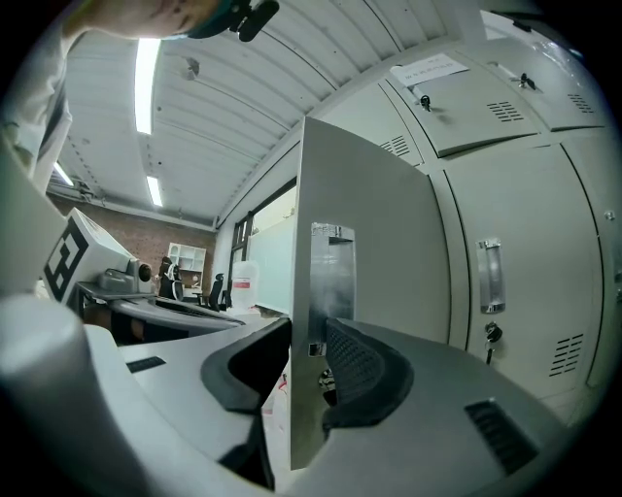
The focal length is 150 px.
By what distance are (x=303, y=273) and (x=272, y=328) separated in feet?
0.153

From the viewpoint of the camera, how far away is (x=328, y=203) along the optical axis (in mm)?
127

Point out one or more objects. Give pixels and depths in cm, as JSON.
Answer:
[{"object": "locker door", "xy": [375, 223], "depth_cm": 12.8}]

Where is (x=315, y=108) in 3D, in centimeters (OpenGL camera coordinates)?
(6.1, 147.6, -124.5)

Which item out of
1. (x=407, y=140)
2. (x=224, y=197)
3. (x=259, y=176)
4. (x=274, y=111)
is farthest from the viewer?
(x=224, y=197)

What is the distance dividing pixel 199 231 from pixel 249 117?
3769mm

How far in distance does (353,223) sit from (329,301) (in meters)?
0.069

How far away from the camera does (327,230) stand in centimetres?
12.3

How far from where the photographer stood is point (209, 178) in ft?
7.603

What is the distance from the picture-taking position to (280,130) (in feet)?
5.084

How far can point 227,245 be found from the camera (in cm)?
362.2

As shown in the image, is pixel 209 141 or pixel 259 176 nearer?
pixel 209 141

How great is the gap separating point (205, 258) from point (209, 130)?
11.607 feet

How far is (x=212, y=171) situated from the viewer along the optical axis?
2153mm

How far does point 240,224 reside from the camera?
3.632 m

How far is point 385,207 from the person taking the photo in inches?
5.30

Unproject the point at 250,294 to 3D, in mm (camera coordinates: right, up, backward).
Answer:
(-606, -512, -1392)

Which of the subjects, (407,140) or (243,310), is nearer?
(407,140)
